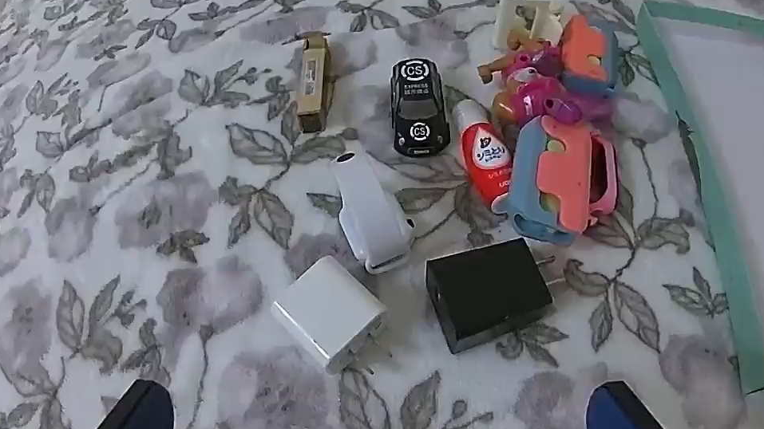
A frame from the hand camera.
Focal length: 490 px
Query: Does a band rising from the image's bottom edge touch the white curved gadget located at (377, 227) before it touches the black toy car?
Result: yes
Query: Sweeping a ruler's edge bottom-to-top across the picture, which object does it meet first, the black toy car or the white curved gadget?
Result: the white curved gadget
